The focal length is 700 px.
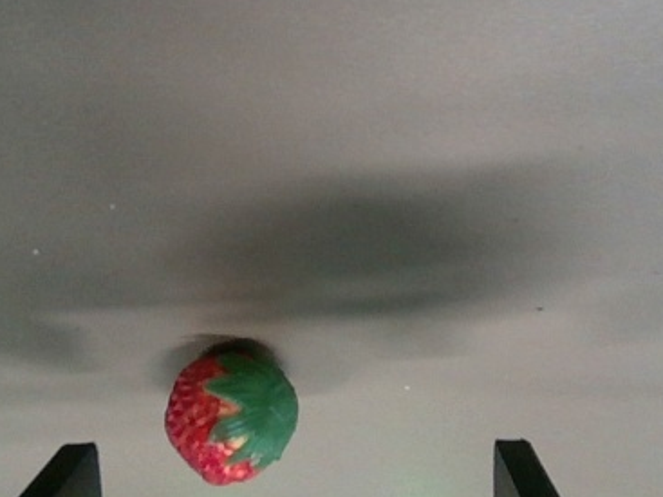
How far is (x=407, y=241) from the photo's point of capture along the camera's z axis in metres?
0.154

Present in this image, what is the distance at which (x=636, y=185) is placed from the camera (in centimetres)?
14.3

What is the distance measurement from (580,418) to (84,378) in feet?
0.479

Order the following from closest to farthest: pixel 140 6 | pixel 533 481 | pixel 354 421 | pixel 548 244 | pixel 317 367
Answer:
1. pixel 140 6
2. pixel 533 481
3. pixel 548 244
4. pixel 317 367
5. pixel 354 421

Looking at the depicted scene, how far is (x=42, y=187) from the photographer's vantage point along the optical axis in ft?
0.456

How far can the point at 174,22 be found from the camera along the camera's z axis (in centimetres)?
11.3

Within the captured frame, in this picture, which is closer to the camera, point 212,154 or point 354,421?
point 212,154

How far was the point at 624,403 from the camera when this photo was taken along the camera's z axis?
0.210m

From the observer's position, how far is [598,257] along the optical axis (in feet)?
0.525

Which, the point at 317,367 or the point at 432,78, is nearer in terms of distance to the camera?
the point at 432,78

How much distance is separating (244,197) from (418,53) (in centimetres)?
4.7

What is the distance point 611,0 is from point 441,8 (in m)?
0.028

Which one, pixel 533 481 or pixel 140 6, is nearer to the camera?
pixel 140 6

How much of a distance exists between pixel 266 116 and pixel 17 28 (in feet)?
0.144

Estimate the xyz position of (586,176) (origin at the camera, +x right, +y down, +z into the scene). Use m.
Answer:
(0.052, -0.015, 0.141)

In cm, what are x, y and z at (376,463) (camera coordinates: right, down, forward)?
(1.5, 7.0, 23.4)

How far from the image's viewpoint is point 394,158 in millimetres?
136

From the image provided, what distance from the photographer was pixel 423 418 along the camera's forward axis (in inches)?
8.40

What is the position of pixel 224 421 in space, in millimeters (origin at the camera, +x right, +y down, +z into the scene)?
(-25, 41, 169)

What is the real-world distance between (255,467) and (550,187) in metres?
0.098

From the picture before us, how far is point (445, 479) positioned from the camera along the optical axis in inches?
9.62

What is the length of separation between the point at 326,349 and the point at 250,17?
0.098 meters

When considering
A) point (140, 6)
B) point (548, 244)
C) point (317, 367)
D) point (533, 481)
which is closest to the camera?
point (140, 6)
